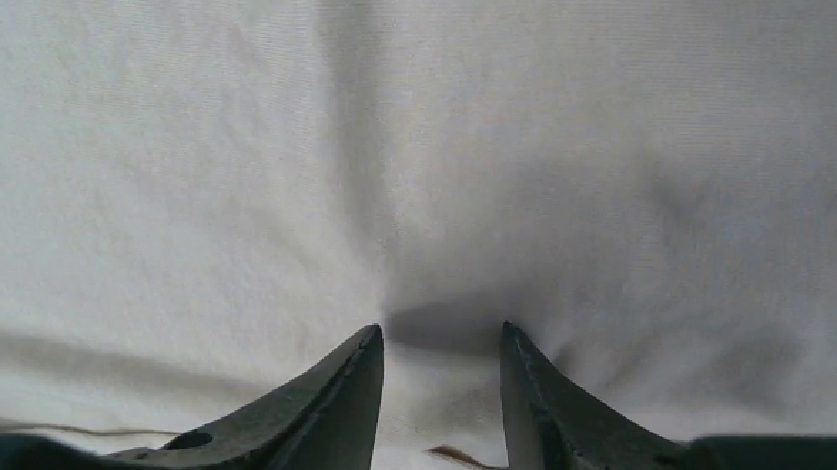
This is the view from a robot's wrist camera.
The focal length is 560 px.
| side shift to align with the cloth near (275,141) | 4.1 centimetres to the left |
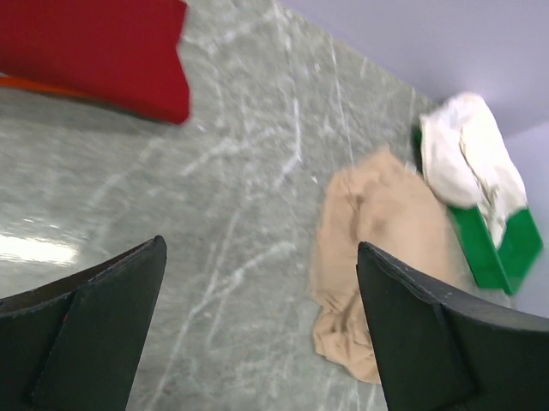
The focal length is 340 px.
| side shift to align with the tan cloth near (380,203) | 17.9 centimetres to the right |
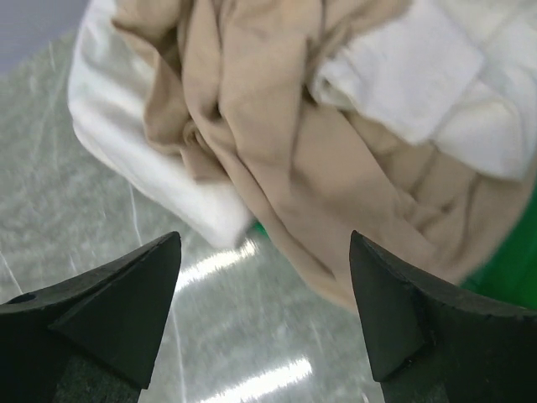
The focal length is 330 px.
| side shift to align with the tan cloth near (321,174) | 3.5 centimetres to the right |
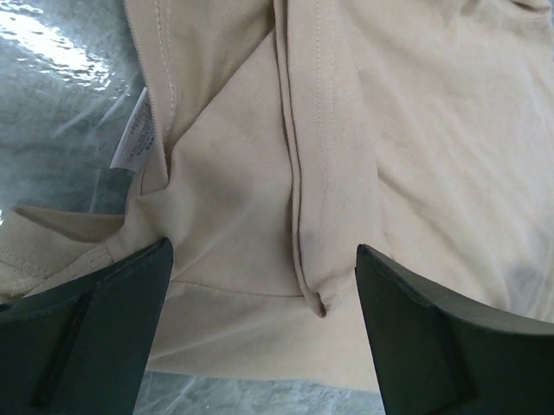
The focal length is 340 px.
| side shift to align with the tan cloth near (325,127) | 3.2 centimetres to the right |
